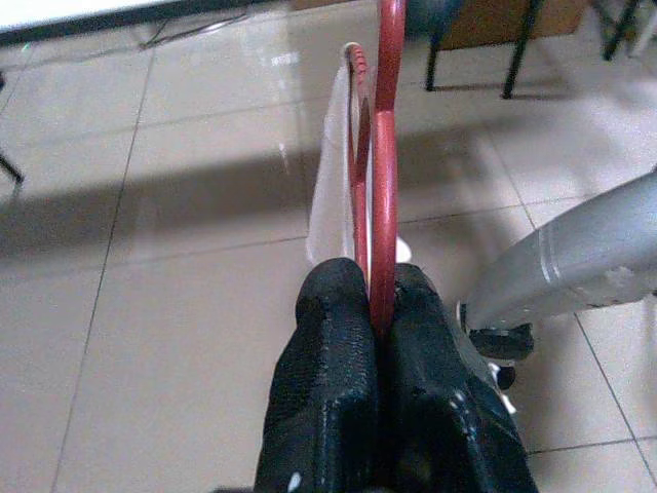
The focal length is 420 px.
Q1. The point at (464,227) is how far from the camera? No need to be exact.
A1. 97 centimeters

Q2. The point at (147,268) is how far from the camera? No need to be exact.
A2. 102 centimeters

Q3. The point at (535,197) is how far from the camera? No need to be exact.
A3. 98 centimeters

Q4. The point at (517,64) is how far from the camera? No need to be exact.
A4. 109 centimeters

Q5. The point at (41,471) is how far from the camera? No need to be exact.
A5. 82 centimeters

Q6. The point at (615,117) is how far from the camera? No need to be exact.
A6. 109 centimeters

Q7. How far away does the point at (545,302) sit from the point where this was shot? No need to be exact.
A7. 43 centimeters

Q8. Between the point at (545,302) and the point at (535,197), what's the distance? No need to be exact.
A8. 63 centimeters

